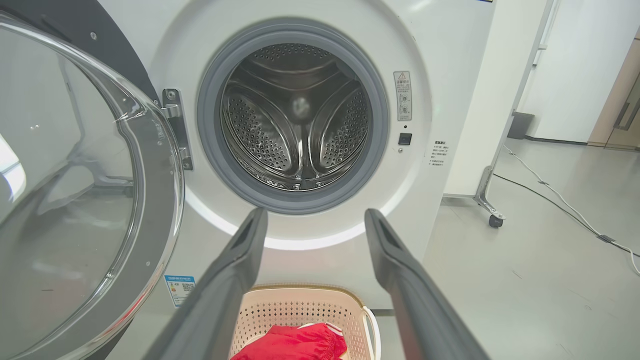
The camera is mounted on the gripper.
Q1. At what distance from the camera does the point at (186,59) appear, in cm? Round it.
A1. roughly 36 centimetres

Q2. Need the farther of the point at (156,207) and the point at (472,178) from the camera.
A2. the point at (472,178)

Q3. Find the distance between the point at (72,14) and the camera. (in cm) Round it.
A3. roughly 20 centimetres

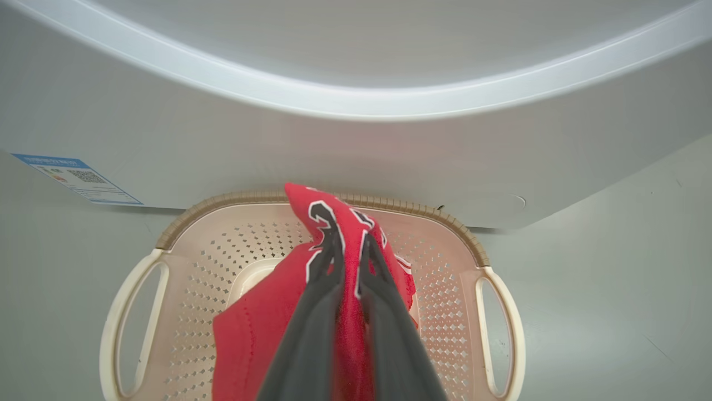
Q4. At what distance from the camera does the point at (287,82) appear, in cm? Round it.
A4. roughly 16 centimetres

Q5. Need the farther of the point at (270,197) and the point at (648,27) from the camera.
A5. the point at (270,197)

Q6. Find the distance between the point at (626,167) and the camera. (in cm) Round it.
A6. roughly 22 centimetres

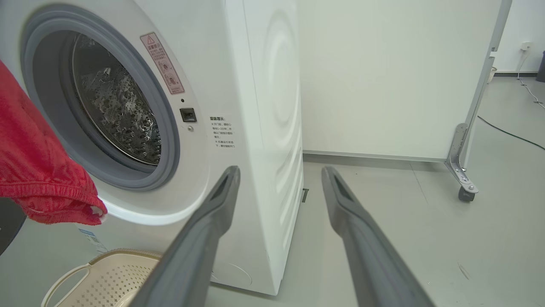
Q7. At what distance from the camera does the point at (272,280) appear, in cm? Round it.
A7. roughly 46 centimetres

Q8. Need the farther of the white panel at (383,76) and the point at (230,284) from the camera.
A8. the white panel at (383,76)

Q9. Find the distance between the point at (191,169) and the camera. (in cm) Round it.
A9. roughly 36 centimetres

